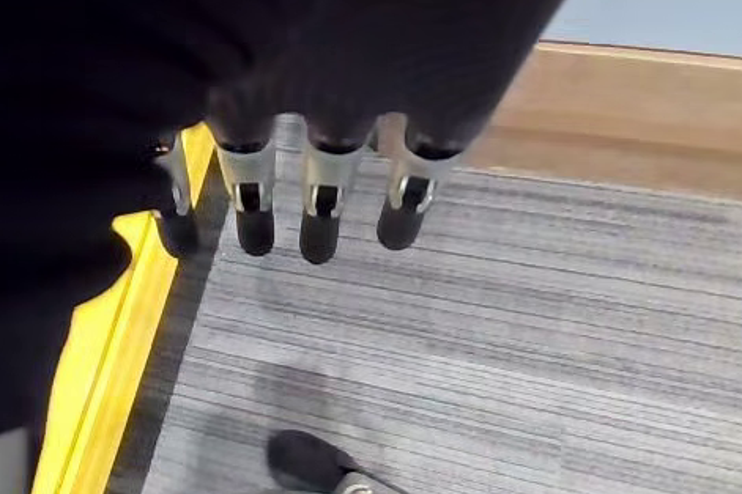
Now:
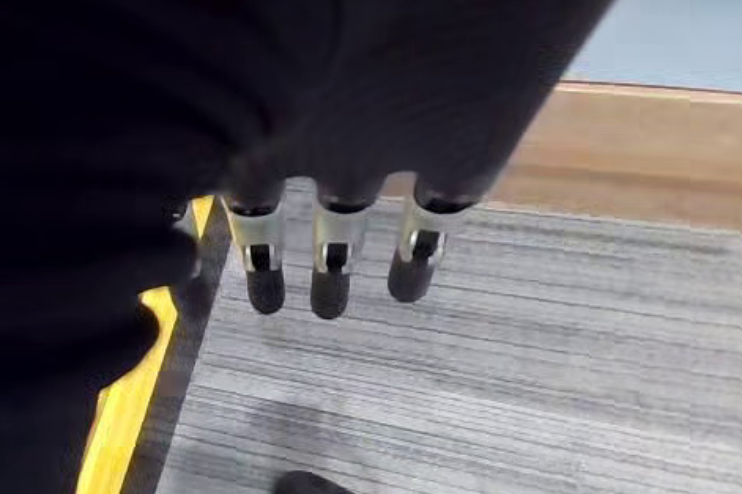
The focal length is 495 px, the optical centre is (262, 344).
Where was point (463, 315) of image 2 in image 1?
[459, 281]
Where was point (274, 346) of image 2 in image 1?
[271, 309]
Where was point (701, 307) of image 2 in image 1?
[695, 276]
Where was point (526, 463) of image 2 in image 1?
[513, 425]
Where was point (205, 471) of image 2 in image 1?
[202, 428]
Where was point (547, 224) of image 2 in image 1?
[547, 189]
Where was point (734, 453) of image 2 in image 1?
[716, 419]
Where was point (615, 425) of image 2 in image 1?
[601, 390]
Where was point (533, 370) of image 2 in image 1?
[524, 335]
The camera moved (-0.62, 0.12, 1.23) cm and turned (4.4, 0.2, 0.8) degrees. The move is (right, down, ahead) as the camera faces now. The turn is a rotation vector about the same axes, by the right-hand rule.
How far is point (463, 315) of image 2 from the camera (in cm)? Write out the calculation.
Match in image 1: (459, 281)
Lens distortion: small
With the camera's turn undone = (459, 281) rotated by (-4.4, -0.2, -0.8) degrees = (455, 317)
Parallax in x = 455 − 463 = -8 px, too small to triangulate
Depth ≈ 64.7 cm
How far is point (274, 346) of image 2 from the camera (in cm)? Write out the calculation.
Match in image 1: (271, 309)
Lens distortion: small
With the camera's turn undone = (271, 309) rotated by (-4.4, -0.2, -0.8) degrees = (269, 347)
Parallax in x = 269 − 274 = -5 px, too small to triangulate
Depth ≈ 65.5 cm
